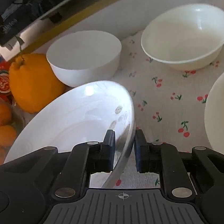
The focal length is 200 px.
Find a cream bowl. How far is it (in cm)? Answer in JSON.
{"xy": [186, 36], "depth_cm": 27.3}
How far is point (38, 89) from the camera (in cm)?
28.0
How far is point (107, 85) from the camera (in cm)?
18.3
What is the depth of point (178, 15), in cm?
26.3
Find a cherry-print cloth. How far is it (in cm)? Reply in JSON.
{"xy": [166, 100], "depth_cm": 22.9}
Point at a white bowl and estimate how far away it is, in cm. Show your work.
Position in the image: (85, 60)
Opposite edges: (50, 64), (121, 49)
Apparent size = sqrt((121 - 50)^2 + (64 - 49)^2) = 73 px
True size: about 10.1 cm
Distance from the camera = focal length * true size / apparent size = 200 * 10.1 / 73 = 27.7 cm
